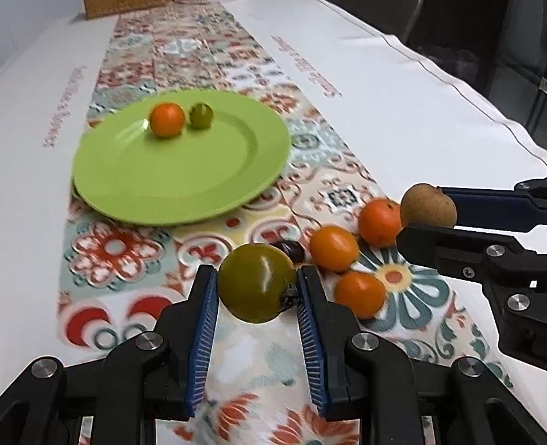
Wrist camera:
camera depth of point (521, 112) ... 116.6 cm
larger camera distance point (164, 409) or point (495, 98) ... point (495, 98)
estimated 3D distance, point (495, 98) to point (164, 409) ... 168.2 cm
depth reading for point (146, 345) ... 7.7 cm
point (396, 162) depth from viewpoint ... 35.1 cm
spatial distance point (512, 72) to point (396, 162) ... 130.2 cm
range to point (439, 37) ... 189.4 cm
